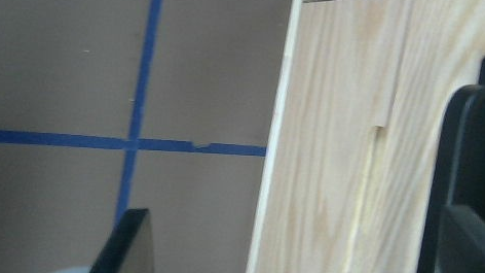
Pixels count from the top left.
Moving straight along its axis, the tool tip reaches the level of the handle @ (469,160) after 6.7 cm.
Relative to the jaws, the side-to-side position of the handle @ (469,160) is 8.4 cm right.
